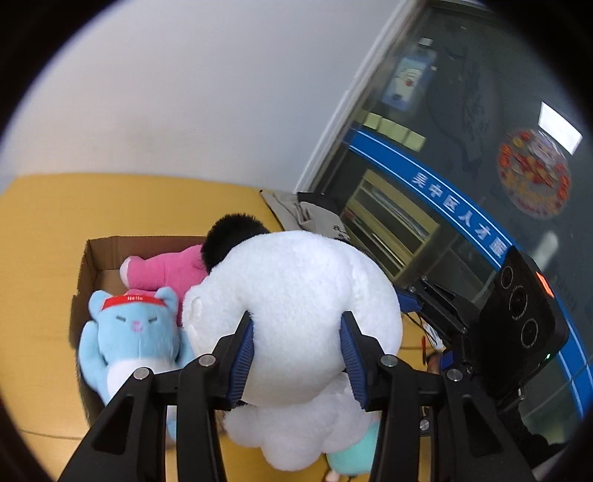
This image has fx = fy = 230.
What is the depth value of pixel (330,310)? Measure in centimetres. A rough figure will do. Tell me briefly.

Its depth is about 12 cm.

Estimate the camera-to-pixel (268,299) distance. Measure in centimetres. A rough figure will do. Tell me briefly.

11 cm.

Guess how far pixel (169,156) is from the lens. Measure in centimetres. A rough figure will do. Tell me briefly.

67 cm or so.

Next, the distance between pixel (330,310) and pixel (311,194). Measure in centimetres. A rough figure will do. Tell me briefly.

Roughly 92 cm.

